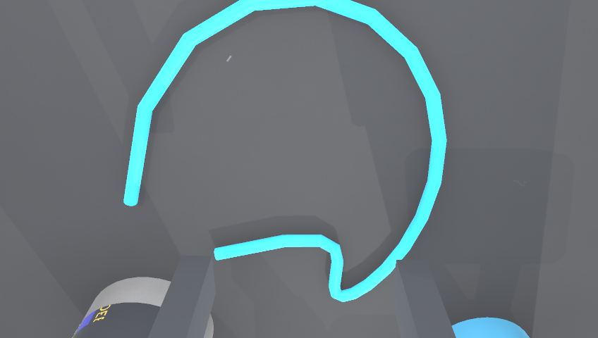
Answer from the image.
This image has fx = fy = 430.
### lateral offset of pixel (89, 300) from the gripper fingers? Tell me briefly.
Lining my fingers up with pixel (89, 300) takes a sideways move of 9.5 cm left.

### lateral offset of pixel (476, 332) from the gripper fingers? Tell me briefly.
Lining my fingers up with pixel (476, 332) takes a sideways move of 7.6 cm right.

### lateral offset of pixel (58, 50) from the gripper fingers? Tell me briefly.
Lining my fingers up with pixel (58, 50) takes a sideways move of 8.1 cm left.

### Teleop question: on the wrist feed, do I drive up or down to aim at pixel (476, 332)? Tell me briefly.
Going by the hand-eye camera, the hand must shift toward pixel (476, 332) down.

